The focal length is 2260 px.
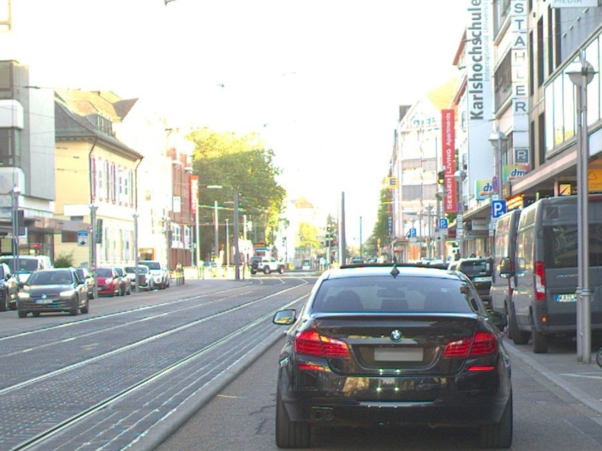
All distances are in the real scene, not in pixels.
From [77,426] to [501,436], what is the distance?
15.6 ft

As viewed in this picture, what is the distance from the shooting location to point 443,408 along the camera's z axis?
16.7 metres

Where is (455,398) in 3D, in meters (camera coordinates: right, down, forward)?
(1.15, 1.28, 16.77)

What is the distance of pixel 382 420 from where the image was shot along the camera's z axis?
1683 cm

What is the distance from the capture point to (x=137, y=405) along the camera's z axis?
23102 millimetres

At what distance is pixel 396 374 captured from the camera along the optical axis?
16696 millimetres

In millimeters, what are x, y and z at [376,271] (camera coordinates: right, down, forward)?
(618, 376, 18646)

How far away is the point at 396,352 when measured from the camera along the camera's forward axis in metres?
16.6

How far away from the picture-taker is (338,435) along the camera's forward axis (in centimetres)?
1749

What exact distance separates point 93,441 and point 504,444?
11.2ft

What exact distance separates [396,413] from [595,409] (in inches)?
311

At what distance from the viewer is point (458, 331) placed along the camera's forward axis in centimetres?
1686

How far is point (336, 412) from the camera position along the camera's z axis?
1676 centimetres

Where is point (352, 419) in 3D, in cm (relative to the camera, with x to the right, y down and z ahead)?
(38, 143, 1678)

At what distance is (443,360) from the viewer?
55.0 feet
